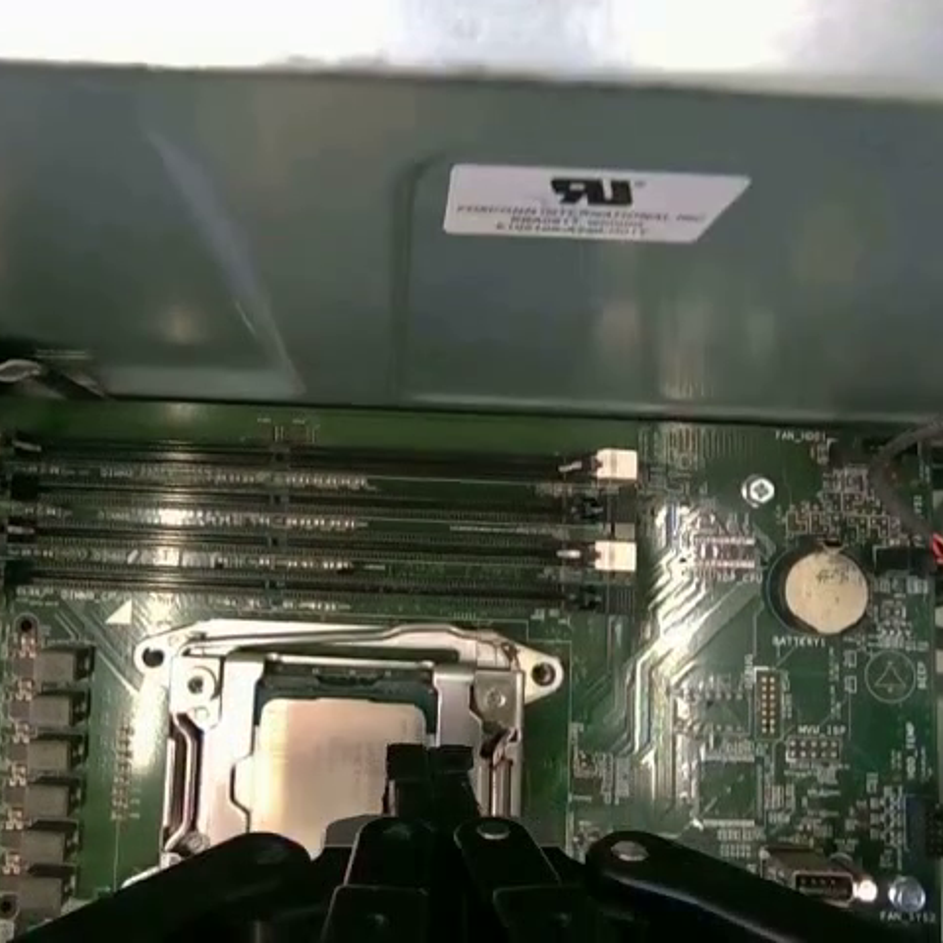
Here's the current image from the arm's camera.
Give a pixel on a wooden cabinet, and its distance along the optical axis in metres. No wooden cabinet in view, so I can't say.
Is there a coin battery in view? Yes.
